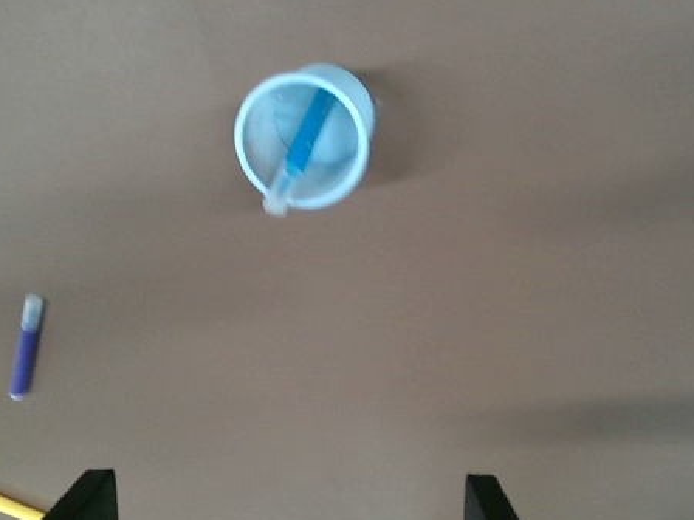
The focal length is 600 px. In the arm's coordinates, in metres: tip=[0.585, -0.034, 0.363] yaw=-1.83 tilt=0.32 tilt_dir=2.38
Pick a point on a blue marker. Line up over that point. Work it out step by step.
Blue marker: pixel (276, 201)
Where the gripper would land: (388, 171)
Gap right in the image ~ -0.069 m
Gap up in the image ~ 0.002 m
Image right, in the arm's axes = (cos(yaw), sin(yaw)) = (cos(-1.83), sin(-1.83)) = (-0.256, -0.967)
Image up, in the arm's axes = (-sin(yaw), cos(yaw)) = (0.967, -0.256)
Move = gap right * image right + gap up * image up = -0.069 * (-0.256, -0.967) + 0.002 * (0.967, -0.256) = (0.020, 0.066) m
New position = tip + move = (0.585, -0.034) + (0.020, 0.066) = (0.605, 0.032) m
Distance to move = sqrt(0.020**2 + 0.066**2) = 0.069 m
Lined up to begin with (within 0.02 m)? 0.069 >= 0.02, so no
